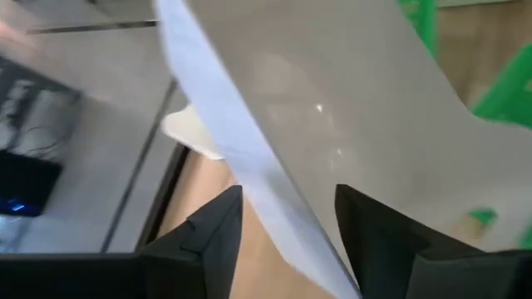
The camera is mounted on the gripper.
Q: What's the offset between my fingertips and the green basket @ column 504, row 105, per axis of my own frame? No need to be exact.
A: 9 in to the right, then 0 in up, then 7 in forward
